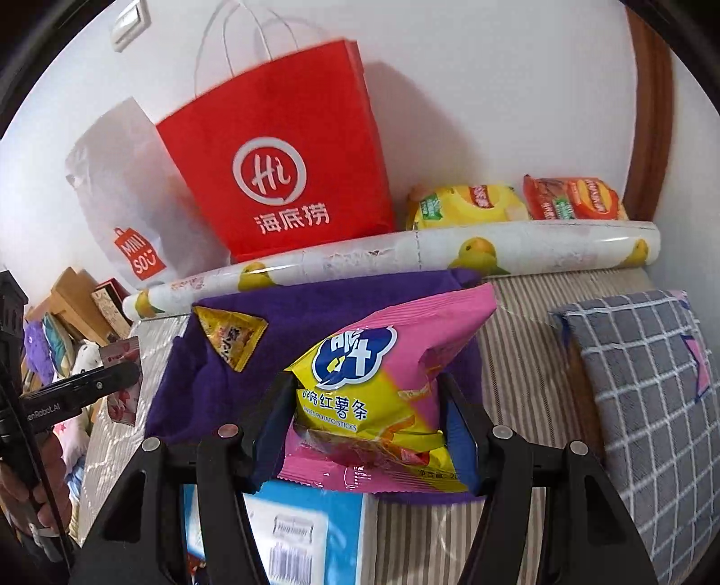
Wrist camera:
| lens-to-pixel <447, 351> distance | 0.09m |
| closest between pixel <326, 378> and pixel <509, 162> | pixel <326, 378> |
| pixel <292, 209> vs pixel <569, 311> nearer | pixel <569, 311> |
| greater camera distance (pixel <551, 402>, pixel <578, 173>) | pixel <578, 173> |
